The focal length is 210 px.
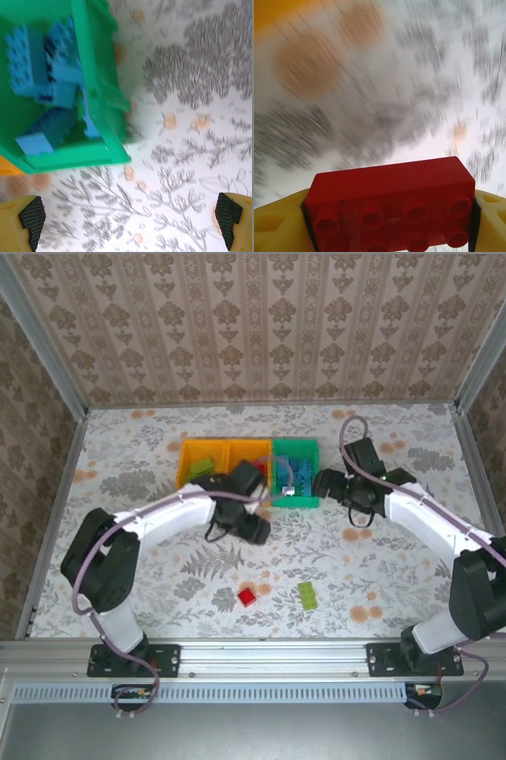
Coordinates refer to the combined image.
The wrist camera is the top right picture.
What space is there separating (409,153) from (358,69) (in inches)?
2.64

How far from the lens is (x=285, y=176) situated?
141mm

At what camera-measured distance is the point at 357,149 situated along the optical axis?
0.14m

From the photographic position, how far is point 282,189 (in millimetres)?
143

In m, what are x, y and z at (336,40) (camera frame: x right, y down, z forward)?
(-0.027, -0.053, 0.127)

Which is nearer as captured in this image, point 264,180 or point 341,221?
point 341,221

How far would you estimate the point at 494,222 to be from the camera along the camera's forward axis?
61mm

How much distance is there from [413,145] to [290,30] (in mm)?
107

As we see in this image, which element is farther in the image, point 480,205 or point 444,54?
point 444,54

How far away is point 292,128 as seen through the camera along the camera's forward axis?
136 millimetres

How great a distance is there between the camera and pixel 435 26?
13.0 centimetres

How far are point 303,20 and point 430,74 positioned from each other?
0.09m

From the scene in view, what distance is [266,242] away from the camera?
5.8 centimetres

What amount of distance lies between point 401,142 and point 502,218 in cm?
8.3

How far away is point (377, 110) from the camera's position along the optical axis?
0.451 feet

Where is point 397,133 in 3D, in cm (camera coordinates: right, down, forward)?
(1.2, 0.5, 14.1)

